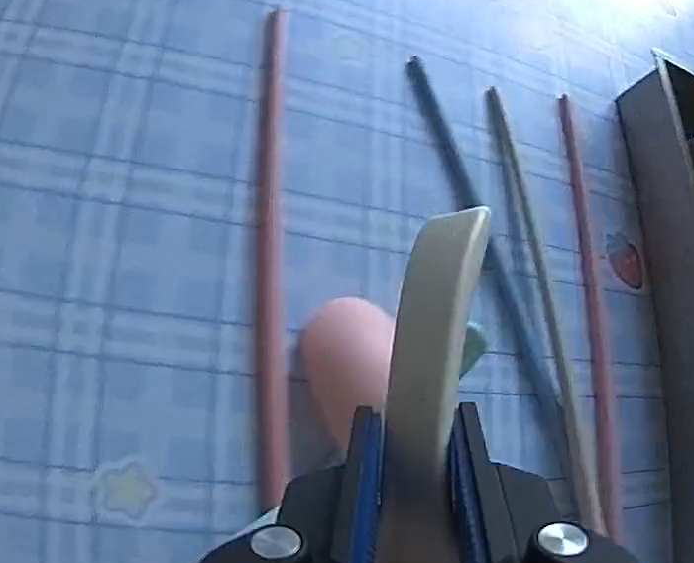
Would you say the grey spoon at (412,534) sits under 7.9 cm away from the camera? Yes or no?
No

Give me the range from the camera to point (591,39).
Approximately 32.3 cm

how far away is point (293,227) from the grey spoon at (412,534)
Approximately 13.0 cm

What distance separates point (293,227) from the camera?
Approximately 21.3 cm

Measure how far point (231,191) and point (321,255) are from each other.
Approximately 3.9 cm

Could you estimate how far point (645,70) is from the camera?
Approximately 33.9 cm

For this image, determine the depth of point (231,191).
Approximately 20.8 cm

From this vantage point, how far off is point (258,299)?
Approximately 20.0 cm

